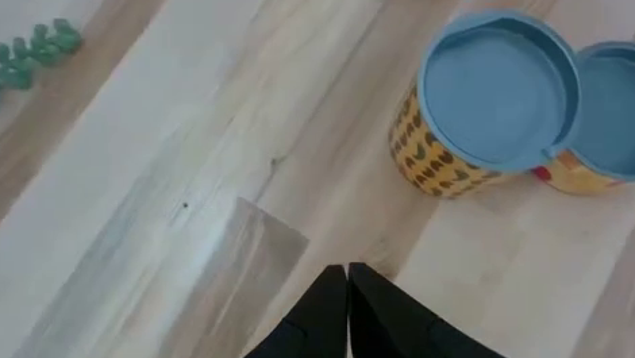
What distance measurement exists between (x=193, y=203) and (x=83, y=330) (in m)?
0.077

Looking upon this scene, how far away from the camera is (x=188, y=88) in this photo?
223 millimetres

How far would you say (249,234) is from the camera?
8.18 inches

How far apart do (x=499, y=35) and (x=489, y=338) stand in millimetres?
133

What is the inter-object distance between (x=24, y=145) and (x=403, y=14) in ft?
0.671

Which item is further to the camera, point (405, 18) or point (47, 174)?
point (405, 18)

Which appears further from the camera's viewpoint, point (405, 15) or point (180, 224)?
point (405, 15)

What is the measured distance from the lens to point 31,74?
0.721ft

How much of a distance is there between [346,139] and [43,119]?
0.152m

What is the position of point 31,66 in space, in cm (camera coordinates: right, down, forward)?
(-14.4, -5.6, 21.9)

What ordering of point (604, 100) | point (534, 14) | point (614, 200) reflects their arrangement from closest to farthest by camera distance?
point (604, 100)
point (614, 200)
point (534, 14)

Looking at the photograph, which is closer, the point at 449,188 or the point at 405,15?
the point at 449,188

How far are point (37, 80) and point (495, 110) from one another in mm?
217

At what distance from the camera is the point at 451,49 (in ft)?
0.551

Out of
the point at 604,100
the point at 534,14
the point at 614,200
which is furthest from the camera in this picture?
the point at 534,14

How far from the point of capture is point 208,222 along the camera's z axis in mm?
208

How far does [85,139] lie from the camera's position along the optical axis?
0.215m

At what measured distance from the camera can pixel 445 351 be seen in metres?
0.061

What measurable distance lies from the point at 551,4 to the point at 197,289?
0.237 meters

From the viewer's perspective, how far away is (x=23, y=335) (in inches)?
7.57

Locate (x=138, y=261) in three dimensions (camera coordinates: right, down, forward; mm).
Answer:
(-85, 39, 203)

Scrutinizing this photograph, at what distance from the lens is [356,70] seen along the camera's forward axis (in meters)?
0.229

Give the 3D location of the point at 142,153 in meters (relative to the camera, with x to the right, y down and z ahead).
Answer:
(-0.087, -0.013, 0.215)
